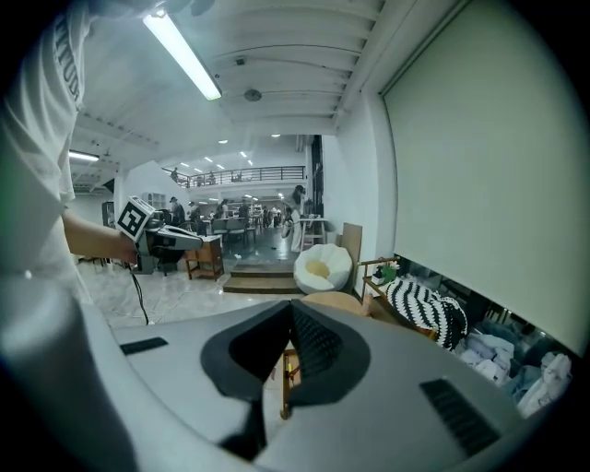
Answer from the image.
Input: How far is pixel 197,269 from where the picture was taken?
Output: 8.3 feet
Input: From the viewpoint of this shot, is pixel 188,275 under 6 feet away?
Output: nope
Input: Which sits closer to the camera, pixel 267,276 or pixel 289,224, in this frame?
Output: pixel 267,276
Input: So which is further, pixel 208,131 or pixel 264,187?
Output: pixel 264,187
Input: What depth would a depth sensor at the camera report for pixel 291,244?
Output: 10.4 feet
